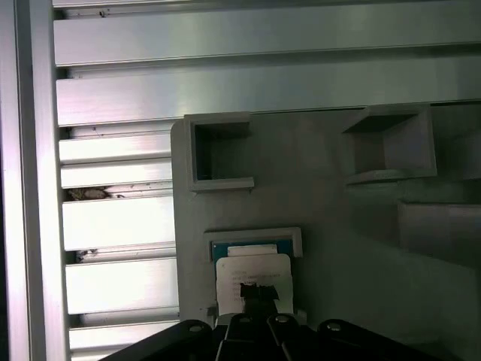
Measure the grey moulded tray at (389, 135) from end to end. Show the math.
Actual size ≈ 4.7 cm
Opposite edges: (352, 146), (433, 139)
Size in pixels = sqrt((433 - 352)^2 + (146 - 139)^2) = 81 px
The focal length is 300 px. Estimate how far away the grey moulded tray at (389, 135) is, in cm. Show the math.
Distance = focal length * actual size / size in pixels = 300 * 4.7 / 81 = 17.4 cm
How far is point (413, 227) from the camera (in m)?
0.177
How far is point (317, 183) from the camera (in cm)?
18.7
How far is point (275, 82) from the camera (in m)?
0.194
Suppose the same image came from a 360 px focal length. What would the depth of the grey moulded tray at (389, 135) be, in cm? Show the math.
Distance = focal length * actual size / size in pixels = 360 * 4.7 / 81 = 20.9 cm
